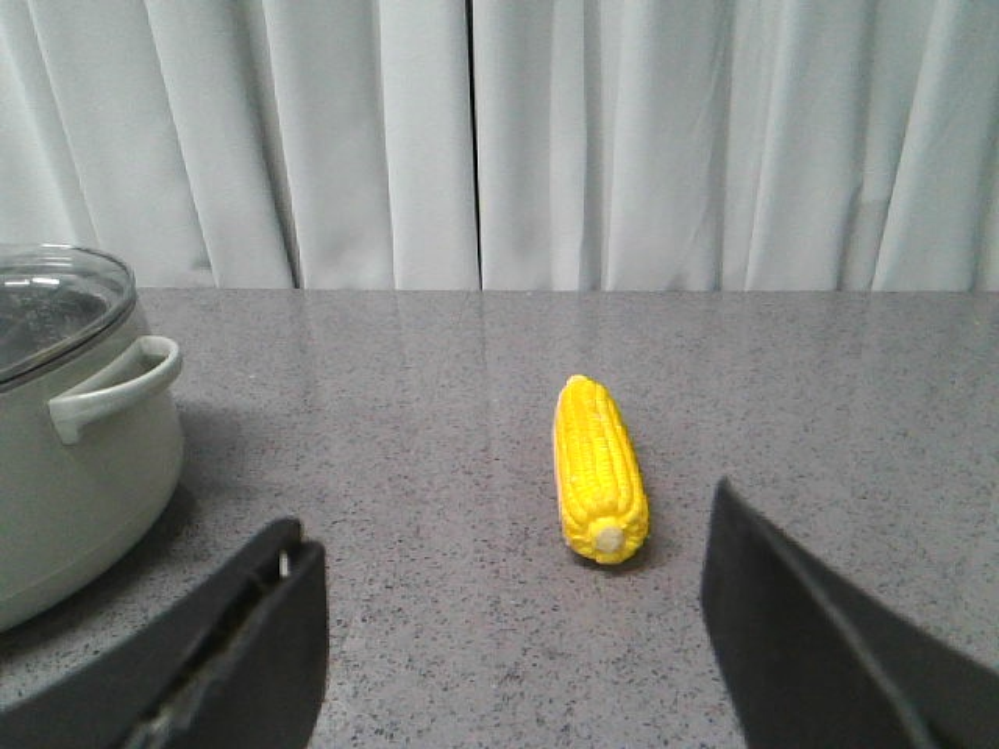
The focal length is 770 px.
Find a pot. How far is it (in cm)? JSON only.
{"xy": [91, 440], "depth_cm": 37.7}
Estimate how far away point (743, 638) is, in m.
0.099
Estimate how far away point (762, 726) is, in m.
0.095
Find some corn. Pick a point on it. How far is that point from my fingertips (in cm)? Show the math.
Where the fingertips would meet: pixel (514, 567), depth: about 11.7 cm
Corn: pixel (598, 479), depth: about 41.2 cm
Forward = object depth - fingertip depth = 41.2 - 11.7 = 29.5 cm
Right of the fingertips: about 5.3 cm
Down from the fingertips: about 3.4 cm
Distance = sqrt(forward^2 + right^2 + down^2) = sqrt(29.5^2 + 5.3^2 + 3.4^2) = 30.2 cm
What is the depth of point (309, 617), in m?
0.108
